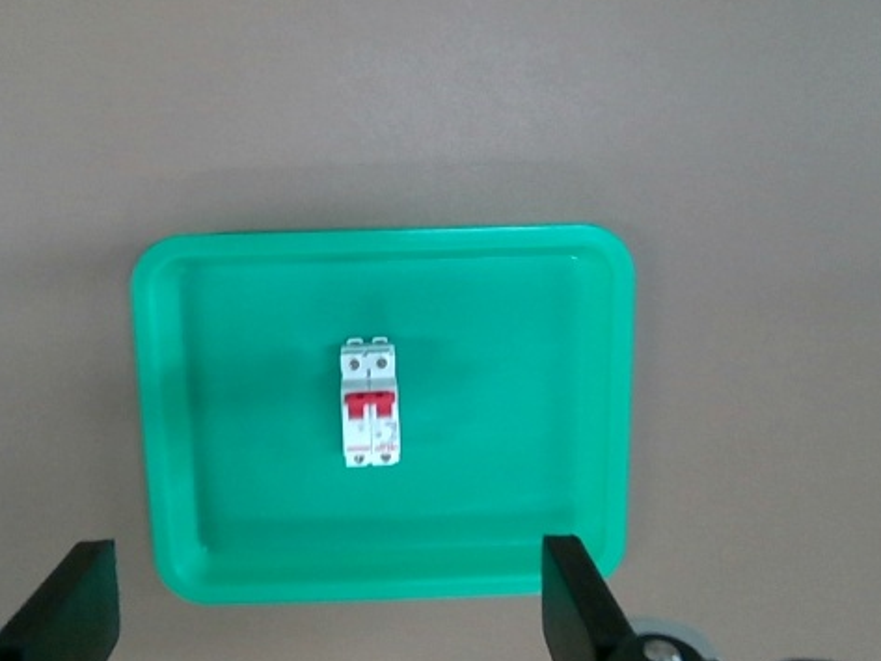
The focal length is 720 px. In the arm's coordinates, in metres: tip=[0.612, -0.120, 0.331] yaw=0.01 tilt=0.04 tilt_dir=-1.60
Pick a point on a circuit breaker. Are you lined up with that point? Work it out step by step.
Circuit breaker: pixel (367, 406)
Going straight down, the gripper lands at: (357, 295)
Error right in the picture ≈ 0.006 m
Error up in the picture ≈ -0.059 m
Picture right, in the arm's axes = (cos(yaw), sin(yaw)) = (cos(0.01), sin(0.01)) = (1.000, 0.010)
Picture up, in the arm's axes = (-sin(yaw), cos(yaw)) = (-0.010, 1.000)
Move = error right × picture right + error up × picture up = 0.006 × (1.000, 0.010) + (-0.059) × (-0.010, 1.000) = (0.007, -0.059) m
Goal = tip + move = (0.612, -0.120) + (0.007, -0.059) = (0.619, -0.179) m
Distance to move = √(0.007² + (-0.059)²) = 0.059 m
Lined up (within 0.02 m)? 0.059 ≥ 0.02, so no
